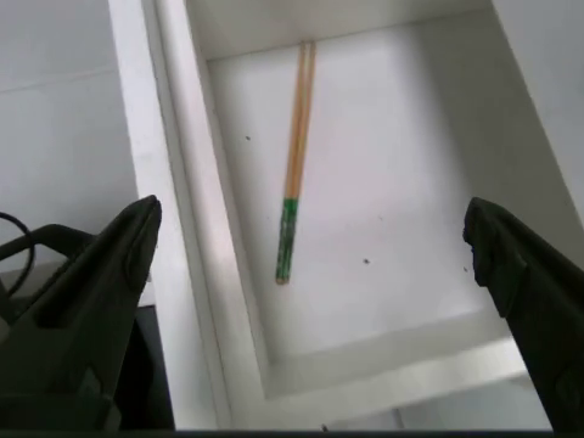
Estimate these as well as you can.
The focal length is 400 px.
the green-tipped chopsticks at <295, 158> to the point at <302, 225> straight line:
2.5 inches
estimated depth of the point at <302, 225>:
13.9 inches
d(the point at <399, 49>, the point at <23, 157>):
29.3 inches
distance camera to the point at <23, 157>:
30.3 inches
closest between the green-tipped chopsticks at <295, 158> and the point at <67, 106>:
the green-tipped chopsticks at <295, 158>
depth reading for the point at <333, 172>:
14.3 inches
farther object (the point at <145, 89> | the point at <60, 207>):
the point at <60, 207>
